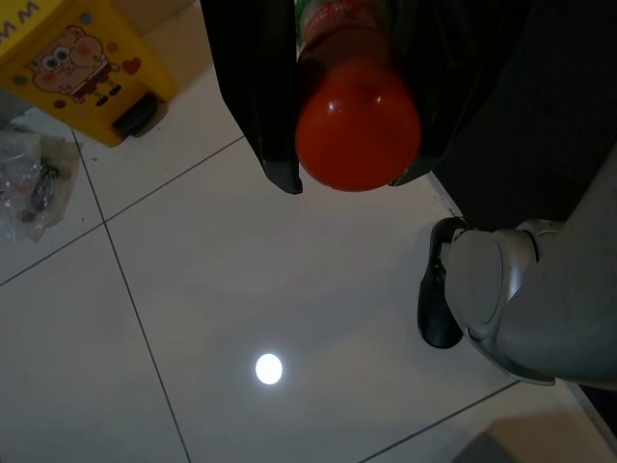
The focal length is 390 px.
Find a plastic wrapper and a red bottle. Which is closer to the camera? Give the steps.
Plastic wrapper: pixel (40, 164), depth ≈ 65.3 cm
Red bottle: pixel (359, 121), depth ≈ 6.8 cm
Comparison: 6.8 < 65.3
Closer: red bottle
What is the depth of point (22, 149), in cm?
63.3
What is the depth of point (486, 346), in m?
0.29
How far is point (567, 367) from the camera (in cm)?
19.9
